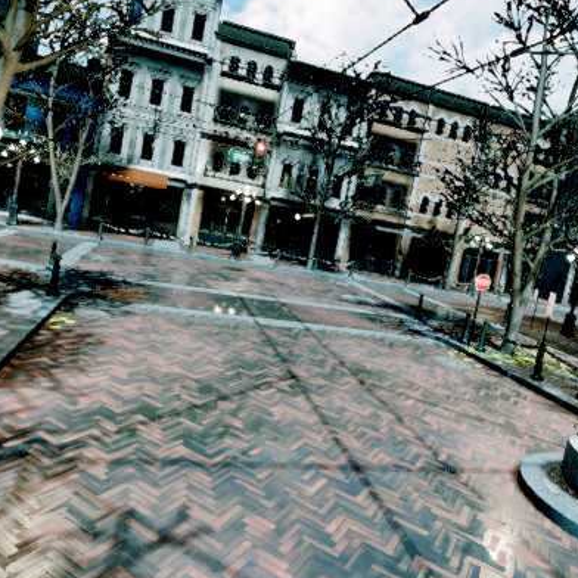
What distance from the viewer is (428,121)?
1089 inches

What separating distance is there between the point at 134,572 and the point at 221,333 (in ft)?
22.1

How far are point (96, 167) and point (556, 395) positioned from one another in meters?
23.2

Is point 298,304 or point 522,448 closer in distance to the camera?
point 522,448

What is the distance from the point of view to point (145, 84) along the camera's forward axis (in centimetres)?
2481

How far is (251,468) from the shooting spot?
5.25 m

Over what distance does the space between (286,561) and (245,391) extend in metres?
3.47

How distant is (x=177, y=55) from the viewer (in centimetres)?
2437

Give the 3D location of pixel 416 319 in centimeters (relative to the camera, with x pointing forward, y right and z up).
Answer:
(1627, 442, -100)

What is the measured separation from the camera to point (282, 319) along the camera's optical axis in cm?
1266

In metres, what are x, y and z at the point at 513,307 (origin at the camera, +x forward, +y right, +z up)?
(12.48, 6.00, -0.46)

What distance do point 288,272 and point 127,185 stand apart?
10.7m

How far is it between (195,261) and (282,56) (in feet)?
44.0

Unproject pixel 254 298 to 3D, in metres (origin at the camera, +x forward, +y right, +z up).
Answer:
(14.82, -1.07, -0.25)

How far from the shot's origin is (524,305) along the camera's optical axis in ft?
41.4

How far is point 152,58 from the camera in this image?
965 inches

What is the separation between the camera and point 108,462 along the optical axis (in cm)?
490

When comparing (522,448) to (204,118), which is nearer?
(522,448)

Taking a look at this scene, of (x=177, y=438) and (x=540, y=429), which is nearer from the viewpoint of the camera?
(x=177, y=438)

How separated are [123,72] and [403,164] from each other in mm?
16971

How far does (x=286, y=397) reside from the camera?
7392 millimetres

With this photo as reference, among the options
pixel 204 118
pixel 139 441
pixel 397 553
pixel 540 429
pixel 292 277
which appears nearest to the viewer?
pixel 397 553

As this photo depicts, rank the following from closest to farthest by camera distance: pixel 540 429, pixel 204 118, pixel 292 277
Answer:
pixel 540 429 < pixel 292 277 < pixel 204 118
